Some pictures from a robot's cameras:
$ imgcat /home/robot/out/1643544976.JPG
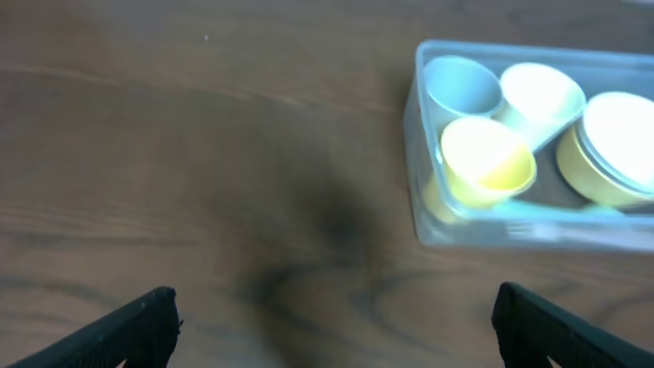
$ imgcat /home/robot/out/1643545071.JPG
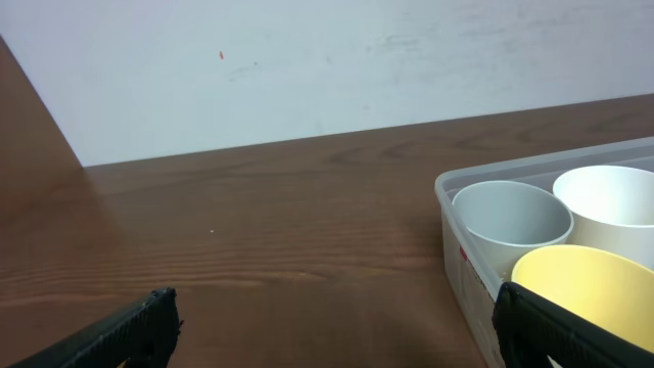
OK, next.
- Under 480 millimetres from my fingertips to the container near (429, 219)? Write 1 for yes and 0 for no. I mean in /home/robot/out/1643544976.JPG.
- 1
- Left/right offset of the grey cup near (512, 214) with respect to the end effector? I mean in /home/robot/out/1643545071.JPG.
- 148 millimetres to the right or so.
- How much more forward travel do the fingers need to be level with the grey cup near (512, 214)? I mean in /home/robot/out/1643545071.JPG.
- Around 160 millimetres forward.
